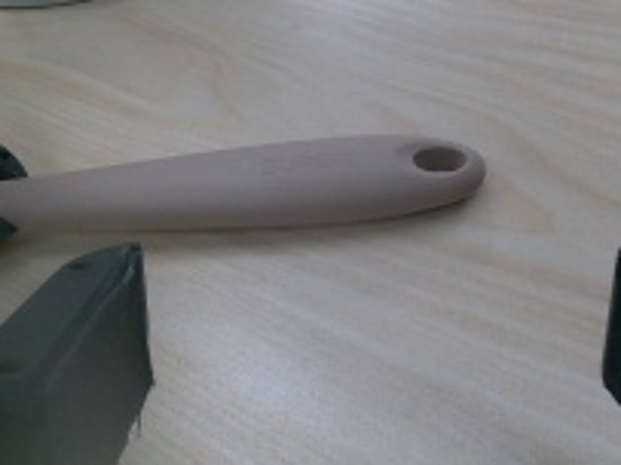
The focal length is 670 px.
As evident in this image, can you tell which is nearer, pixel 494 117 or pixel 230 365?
pixel 230 365

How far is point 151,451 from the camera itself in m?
0.146

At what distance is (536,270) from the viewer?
15.6cm

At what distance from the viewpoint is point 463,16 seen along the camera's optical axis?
0.212m

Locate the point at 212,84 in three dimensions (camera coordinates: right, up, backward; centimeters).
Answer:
(-3.1, 4.7, -21.4)

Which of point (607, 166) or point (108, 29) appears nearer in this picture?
point (607, 166)

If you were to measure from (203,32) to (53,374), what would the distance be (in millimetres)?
185

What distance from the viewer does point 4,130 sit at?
21.8cm

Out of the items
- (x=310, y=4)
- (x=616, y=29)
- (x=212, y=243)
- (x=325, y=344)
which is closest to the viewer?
(x=325, y=344)

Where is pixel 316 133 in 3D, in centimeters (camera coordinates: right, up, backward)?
(0.2, 2.9, -19.3)

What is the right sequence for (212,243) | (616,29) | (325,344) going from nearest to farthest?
(325,344), (212,243), (616,29)

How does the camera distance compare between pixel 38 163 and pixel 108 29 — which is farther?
pixel 108 29

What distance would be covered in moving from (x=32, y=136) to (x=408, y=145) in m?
0.123

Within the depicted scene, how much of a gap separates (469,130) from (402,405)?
0.268ft

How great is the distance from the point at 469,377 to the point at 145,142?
120mm

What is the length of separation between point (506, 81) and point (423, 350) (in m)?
0.089

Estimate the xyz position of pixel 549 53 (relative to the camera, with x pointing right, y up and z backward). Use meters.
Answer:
(0.070, 0.053, -0.196)

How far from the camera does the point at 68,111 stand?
0.715 feet

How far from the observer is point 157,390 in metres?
0.154

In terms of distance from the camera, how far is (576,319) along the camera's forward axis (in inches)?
5.78

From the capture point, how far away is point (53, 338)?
70mm

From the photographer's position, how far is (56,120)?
0.216 meters

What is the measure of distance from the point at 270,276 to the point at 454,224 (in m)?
0.048
